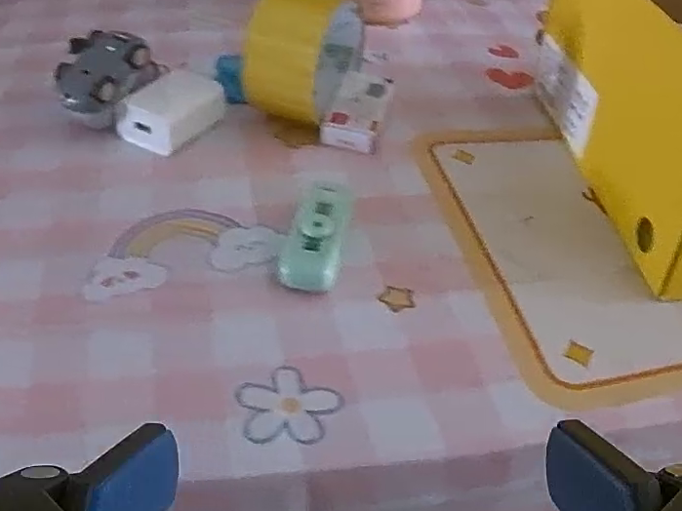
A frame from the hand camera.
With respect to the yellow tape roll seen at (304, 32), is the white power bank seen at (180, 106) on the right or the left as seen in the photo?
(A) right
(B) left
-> B
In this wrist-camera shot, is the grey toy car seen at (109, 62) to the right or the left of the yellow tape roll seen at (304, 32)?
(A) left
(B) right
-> A
